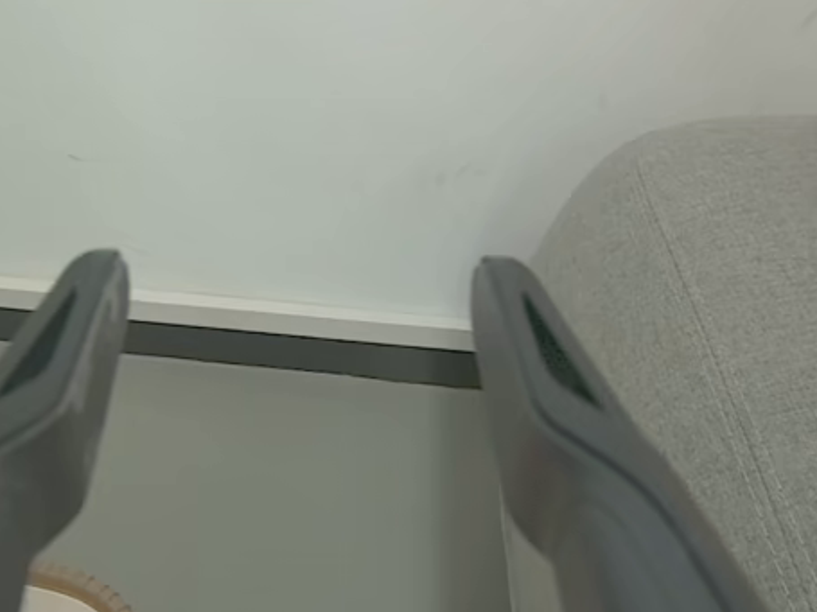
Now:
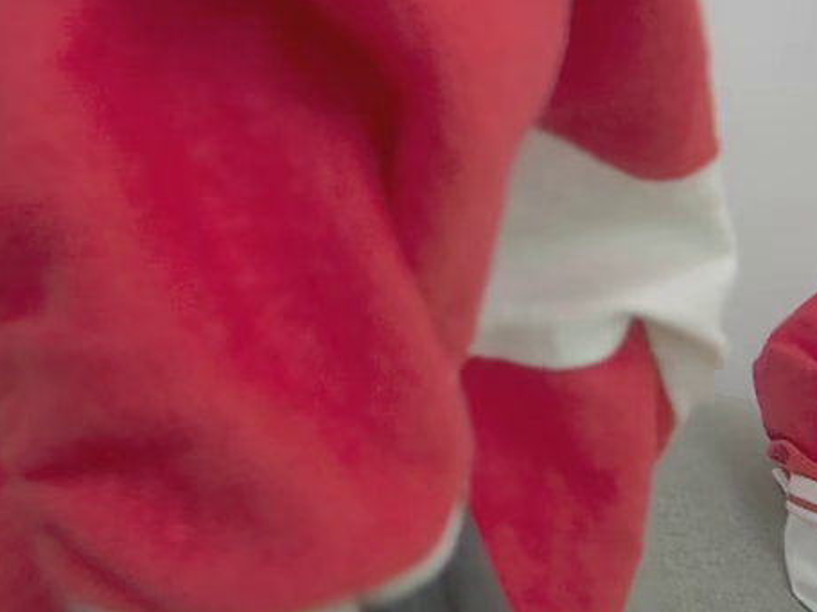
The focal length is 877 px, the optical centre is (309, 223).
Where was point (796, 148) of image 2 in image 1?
out of view
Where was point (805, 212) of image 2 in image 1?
out of view
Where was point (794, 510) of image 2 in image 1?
out of view
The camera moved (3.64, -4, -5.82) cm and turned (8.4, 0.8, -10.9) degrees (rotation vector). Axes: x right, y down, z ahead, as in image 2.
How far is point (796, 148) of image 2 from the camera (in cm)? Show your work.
Same point in image 1: out of view, so can't triangulate
Depth ≈ 59.3 cm
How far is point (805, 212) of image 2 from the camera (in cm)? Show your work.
Same point in image 1: out of view, so can't triangulate
Depth ≈ 60.8 cm
